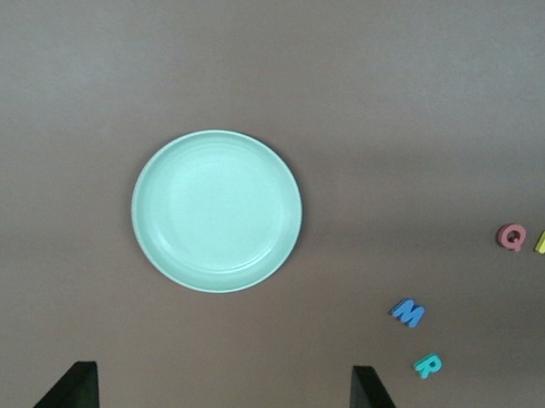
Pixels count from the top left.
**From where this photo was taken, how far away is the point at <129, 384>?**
The point at <129, 384> is at a depth of 22.8 inches.

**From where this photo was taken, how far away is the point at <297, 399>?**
The point at <297, 399> is at a depth of 23.9 inches.

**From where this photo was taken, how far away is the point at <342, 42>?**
The point at <342, 42> is at a depth of 19.7 inches.

